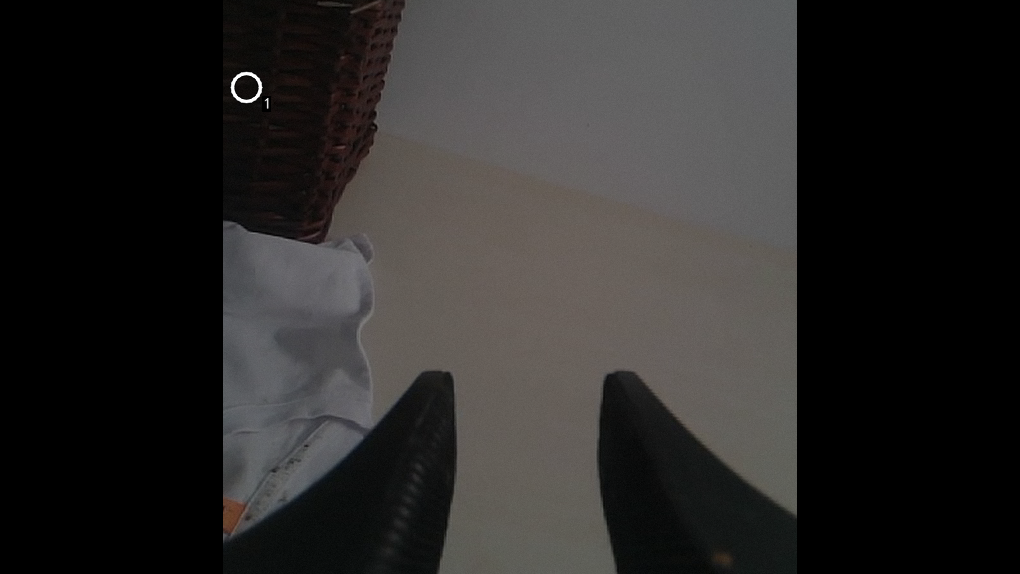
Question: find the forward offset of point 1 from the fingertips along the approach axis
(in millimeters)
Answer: 317

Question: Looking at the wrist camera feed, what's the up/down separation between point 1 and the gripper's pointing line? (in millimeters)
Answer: 23 up

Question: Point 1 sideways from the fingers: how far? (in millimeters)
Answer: 176 left

